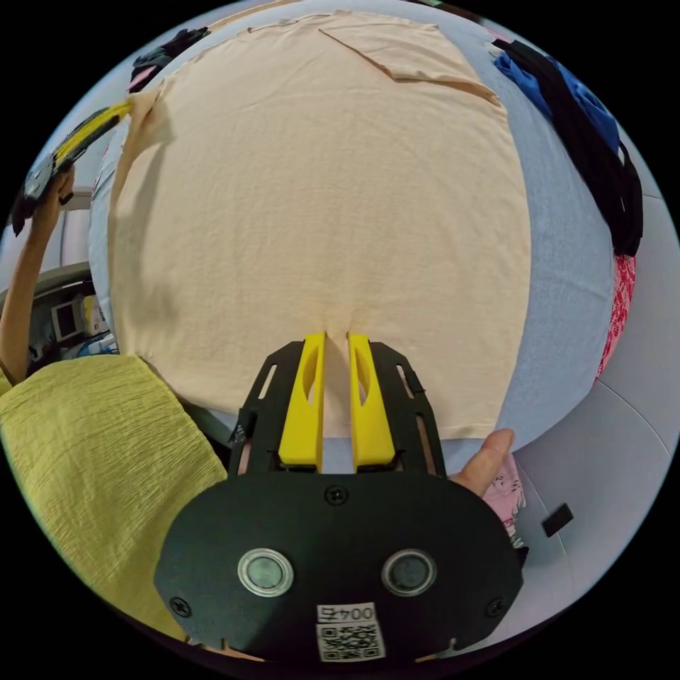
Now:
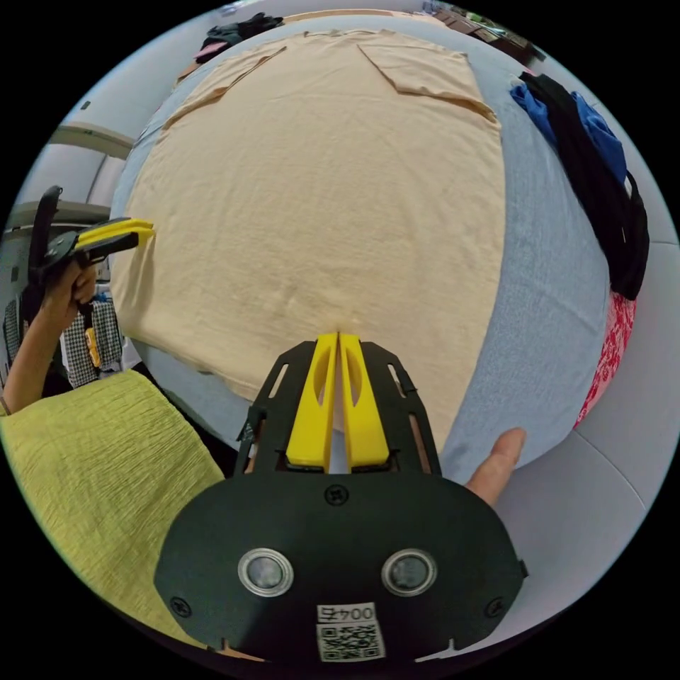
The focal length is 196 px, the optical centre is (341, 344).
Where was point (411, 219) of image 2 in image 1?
[449, 238]
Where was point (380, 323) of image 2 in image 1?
[435, 345]
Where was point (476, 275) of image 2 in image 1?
[511, 282]
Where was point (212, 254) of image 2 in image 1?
[242, 308]
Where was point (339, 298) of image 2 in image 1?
[396, 331]
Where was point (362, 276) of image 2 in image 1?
[414, 306]
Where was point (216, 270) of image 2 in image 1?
[253, 324]
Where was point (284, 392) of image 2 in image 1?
on the gripper
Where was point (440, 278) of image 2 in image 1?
[482, 293]
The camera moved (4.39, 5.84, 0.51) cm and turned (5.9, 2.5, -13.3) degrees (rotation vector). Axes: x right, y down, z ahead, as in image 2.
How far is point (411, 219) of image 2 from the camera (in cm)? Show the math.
Same point in image 1: (449, 238)
Lens distortion: too large to triangulate
Estimated depth: about 15.3 cm
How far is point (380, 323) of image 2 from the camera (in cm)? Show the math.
Same point in image 1: (435, 345)
Lens distortion: small
With the camera's turn undone = (435, 345) rotated by (-5.9, -2.5, 13.3) degrees = (421, 385)
Shift in y = 385 - 323 = 62 px
Pixels from centre = 385 - 344 = 41 px
Depth = (focal length * move down - pixels from centre * move ahead) / shift = (196 * 5.84 - 41 * 0.51) / 62 = (1144.64 - 20.91) / 62 = 1123.73 / 62 = 18.1 cm
